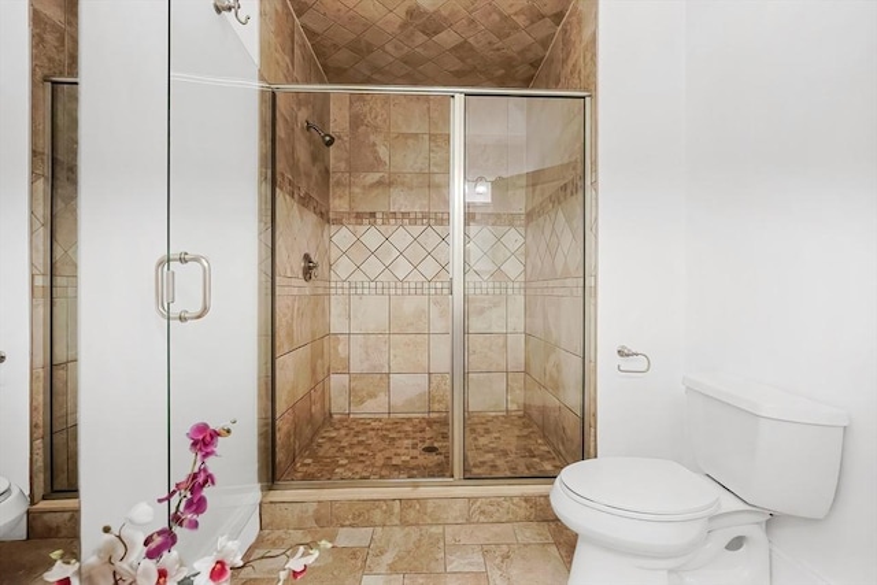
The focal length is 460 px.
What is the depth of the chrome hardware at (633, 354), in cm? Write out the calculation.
Endpoints: (617, 364), (651, 364)
Physical span ≈ 14.1 cm
Span in the image = 651 - 617 = 34 px
Distance = focal length × physical span / span in the image = 460 × 14.1 / 34 = 190.8 cm
